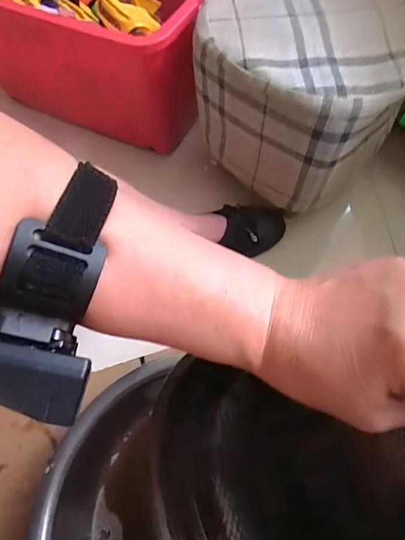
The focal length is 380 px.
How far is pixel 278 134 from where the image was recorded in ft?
1.57

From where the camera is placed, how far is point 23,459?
536 mm

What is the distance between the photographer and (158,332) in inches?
7.15

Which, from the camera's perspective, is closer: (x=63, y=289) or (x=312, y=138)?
(x=63, y=289)

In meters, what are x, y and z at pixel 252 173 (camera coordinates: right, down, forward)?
(0.075, -0.145, 0.573)

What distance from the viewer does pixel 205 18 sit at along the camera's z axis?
0.45 metres

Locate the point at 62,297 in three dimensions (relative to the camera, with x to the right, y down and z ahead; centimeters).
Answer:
(-5.9, 1.2, 16.3)

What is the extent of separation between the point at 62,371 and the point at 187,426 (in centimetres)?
22.1

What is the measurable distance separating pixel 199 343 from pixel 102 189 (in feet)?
0.28

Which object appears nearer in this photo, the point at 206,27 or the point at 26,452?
the point at 206,27

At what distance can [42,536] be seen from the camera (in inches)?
16.02

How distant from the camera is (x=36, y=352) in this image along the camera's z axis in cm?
17.0

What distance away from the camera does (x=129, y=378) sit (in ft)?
1.53

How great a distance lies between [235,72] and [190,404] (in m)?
0.37

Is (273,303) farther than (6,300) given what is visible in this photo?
Yes

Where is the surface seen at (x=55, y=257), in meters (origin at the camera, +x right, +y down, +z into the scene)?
(-0.060, -0.005, 0.158)

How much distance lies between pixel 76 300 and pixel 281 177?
52.5cm

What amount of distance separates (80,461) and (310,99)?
1.729 ft

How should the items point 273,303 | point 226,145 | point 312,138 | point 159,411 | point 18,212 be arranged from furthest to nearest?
point 226,145
point 312,138
point 159,411
point 273,303
point 18,212

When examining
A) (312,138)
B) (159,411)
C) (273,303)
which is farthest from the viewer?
(312,138)

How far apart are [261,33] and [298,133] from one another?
13.2cm

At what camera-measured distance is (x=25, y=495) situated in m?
0.51

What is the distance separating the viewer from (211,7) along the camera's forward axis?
1.513 ft
